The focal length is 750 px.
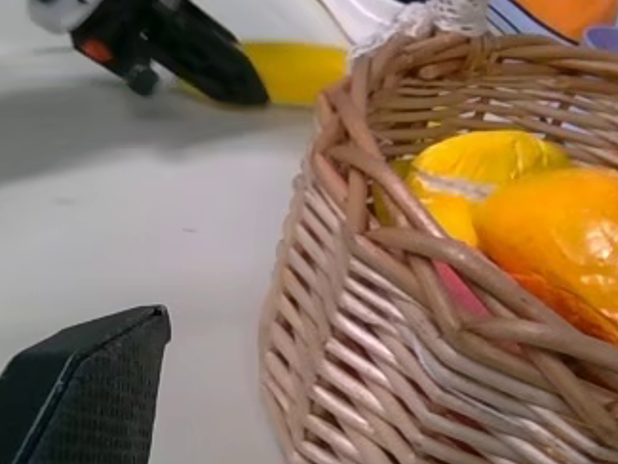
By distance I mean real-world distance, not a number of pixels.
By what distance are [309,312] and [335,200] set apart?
1.34 inches

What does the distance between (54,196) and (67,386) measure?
25.3 cm

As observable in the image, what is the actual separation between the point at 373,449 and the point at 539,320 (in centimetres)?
6.0

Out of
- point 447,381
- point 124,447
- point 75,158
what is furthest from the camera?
point 75,158

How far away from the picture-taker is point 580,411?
0.453ft

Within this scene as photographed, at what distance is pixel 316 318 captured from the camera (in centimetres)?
19.5

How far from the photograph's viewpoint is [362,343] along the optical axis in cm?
17.3

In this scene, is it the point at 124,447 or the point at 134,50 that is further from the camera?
the point at 134,50

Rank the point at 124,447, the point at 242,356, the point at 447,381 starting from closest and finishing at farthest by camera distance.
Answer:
1. the point at 124,447
2. the point at 447,381
3. the point at 242,356

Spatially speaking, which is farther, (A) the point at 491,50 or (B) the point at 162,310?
(A) the point at 491,50

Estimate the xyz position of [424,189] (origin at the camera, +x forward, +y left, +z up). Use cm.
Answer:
(24.8, -3.8, 1.4)

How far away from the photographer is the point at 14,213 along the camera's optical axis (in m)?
0.295

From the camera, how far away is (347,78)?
223 millimetres

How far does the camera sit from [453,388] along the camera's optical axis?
0.154 m

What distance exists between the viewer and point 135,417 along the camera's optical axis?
0.088 meters

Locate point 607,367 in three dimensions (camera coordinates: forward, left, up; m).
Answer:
(0.138, -0.057, -0.026)

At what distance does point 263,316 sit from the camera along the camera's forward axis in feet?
0.851

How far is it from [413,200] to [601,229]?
0.236 feet

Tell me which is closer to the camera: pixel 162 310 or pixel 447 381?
pixel 162 310

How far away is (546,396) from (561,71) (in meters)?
0.184

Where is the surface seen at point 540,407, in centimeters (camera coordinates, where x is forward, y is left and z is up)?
(14.6, -4.7, -3.5)

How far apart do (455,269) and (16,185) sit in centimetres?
22.0

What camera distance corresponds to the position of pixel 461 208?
243 millimetres
